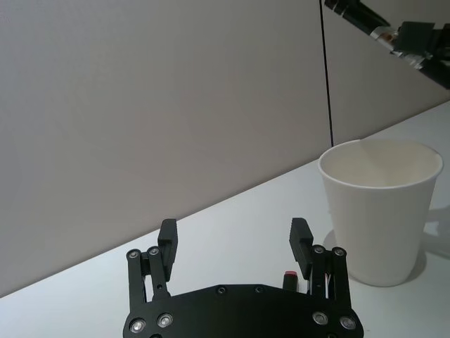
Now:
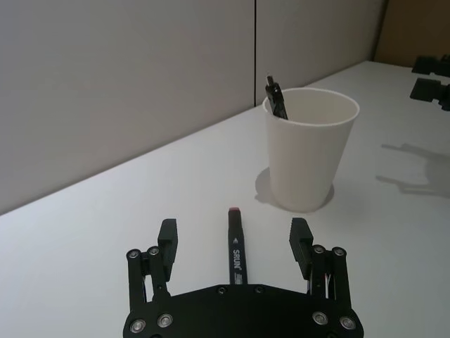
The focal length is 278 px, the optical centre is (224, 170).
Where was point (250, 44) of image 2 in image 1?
[324, 91]
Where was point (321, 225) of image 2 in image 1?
[408, 308]
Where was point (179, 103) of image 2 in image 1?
[250, 157]
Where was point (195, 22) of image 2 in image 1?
[262, 79]
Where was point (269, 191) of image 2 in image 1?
hidden
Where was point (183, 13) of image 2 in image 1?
[250, 74]
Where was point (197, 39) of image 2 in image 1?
[265, 95]
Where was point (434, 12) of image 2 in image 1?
out of view
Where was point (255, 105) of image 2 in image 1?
hidden
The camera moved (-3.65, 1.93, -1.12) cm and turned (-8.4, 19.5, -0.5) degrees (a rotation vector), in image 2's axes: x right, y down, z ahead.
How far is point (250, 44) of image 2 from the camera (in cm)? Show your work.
In image 1: (324, 91)
Lens distortion: small
With the camera's turn undone = (324, 91) rotated by (8.4, -19.5, 0.5) degrees = (229, 51)
Parallax in x = 229 − 250 = -21 px
Pixels from centre = 229 − 224 = 5 px
Depth = (focal length × move right − pixels from centre × move ahead) / parallax = (278 × (-3.65) − 5 × (-1.12)) / (-21) = (-1014.7 − (-5.6)) / (-21) = -1009.1 / (-21) = 48.1 cm
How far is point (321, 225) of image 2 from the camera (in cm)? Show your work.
In image 1: (408, 308)
Lens distortion: small
With the camera's turn undone = (408, 308) rotated by (8.4, -19.5, 0.5) degrees = (287, 246)
Parallax in x = 287 − 321 = -34 px
Pixels from centre = 287 − 224 = 63 px
Depth = (focal length × move right − pixels from centre × move ahead) / parallax = (278 × (-3.65) − 63 × (-1.12)) / (-34) = (-1014.7 − (-70.56)) / (-34) = -944.14 / (-34) = 27.8 cm
